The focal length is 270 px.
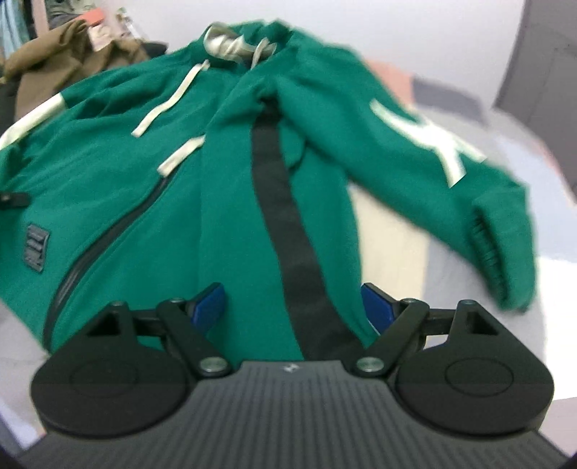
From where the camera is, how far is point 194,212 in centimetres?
23.3

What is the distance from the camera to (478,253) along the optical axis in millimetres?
208

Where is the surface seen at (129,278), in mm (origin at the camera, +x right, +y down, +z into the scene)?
(-133, 43, 185)

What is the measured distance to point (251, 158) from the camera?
0.846ft

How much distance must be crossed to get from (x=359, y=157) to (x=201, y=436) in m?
0.26

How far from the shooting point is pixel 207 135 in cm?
27.6

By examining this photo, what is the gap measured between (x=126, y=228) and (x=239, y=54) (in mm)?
381

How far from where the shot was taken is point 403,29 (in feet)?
3.46

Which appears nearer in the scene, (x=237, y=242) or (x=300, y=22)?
(x=237, y=242)

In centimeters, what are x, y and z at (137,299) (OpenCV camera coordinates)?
(-12.1, 5.8, 17.8)

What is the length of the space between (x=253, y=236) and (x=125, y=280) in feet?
0.37

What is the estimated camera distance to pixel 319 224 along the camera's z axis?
22.3 centimetres

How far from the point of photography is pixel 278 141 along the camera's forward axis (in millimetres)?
278

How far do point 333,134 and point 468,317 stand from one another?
0.24 meters

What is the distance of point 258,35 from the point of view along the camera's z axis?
42.1 cm

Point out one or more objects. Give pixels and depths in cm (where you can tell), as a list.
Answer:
- hoodie (144, 180): 25.7 cm
- brown garment (54, 54)
- black zipper band (281, 216)

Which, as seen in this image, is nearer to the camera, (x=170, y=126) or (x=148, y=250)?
(x=148, y=250)

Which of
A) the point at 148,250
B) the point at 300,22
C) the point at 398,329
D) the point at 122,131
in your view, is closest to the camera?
the point at 398,329
